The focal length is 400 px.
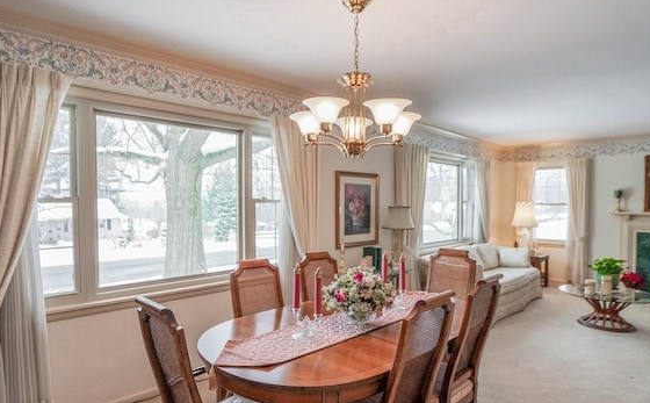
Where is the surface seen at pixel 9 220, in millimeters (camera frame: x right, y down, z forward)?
(-1770, 104, 2186)

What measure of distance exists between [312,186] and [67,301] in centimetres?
219

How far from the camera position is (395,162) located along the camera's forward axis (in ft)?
17.1

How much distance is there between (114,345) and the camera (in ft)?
8.99

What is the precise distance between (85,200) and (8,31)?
1.07 meters

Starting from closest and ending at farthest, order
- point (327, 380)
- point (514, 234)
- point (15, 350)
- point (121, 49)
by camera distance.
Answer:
point (327, 380)
point (15, 350)
point (121, 49)
point (514, 234)

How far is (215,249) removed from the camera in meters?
3.44

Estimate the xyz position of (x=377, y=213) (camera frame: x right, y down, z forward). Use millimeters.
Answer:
(645, 144, 4960)

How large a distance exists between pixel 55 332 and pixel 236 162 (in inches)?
73.1

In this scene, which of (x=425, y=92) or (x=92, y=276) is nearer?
(x=92, y=276)

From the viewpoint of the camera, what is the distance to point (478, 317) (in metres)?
2.19

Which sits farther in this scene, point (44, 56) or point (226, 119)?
point (226, 119)

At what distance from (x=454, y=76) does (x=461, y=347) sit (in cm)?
230

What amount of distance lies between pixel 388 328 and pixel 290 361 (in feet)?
2.29

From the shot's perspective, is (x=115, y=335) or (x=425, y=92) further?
(x=425, y=92)

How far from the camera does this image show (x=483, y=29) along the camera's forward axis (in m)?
2.52

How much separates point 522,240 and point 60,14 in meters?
7.13

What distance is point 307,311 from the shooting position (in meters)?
2.59

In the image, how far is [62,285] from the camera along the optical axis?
8.51 feet

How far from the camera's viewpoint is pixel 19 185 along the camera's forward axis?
2.22 m

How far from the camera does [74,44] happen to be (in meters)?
2.50

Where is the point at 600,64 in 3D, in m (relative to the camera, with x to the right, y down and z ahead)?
(2.13, -1.06, 3.21)

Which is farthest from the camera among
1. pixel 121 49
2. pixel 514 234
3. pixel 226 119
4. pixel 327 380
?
pixel 514 234
